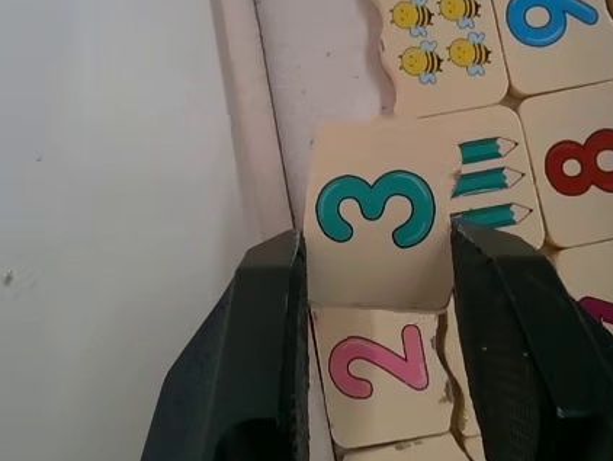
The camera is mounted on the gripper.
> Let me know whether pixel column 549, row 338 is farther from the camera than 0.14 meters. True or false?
False.
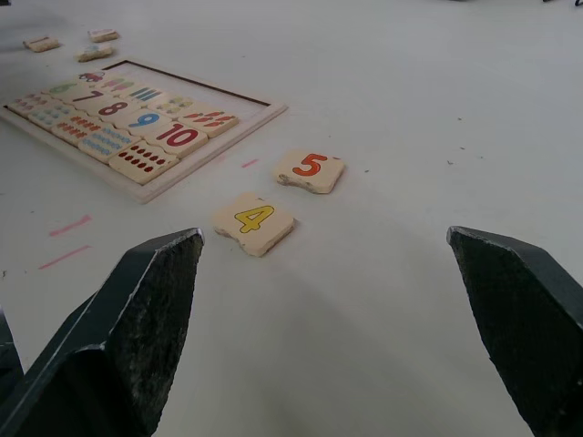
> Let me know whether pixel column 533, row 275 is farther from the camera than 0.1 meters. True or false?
False.
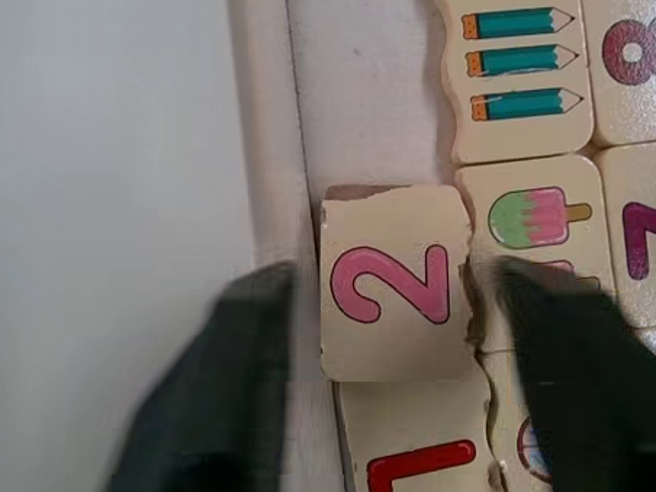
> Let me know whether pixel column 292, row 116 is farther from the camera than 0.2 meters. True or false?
False.
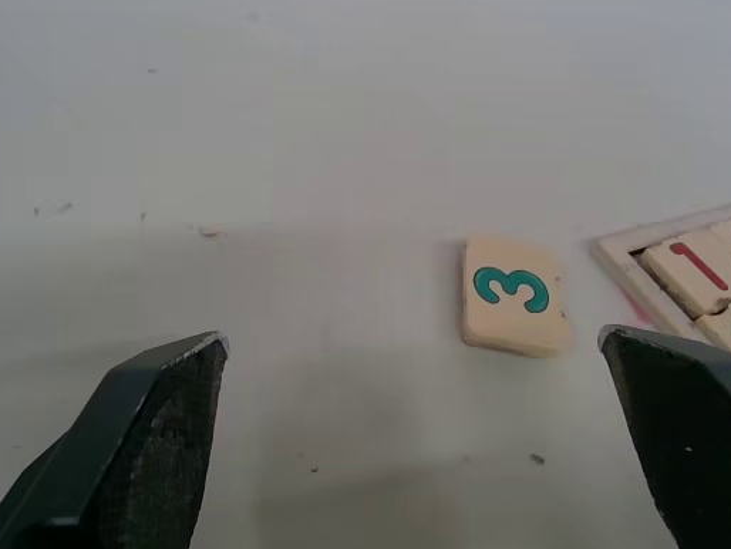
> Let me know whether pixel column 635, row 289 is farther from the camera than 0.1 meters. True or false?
True.
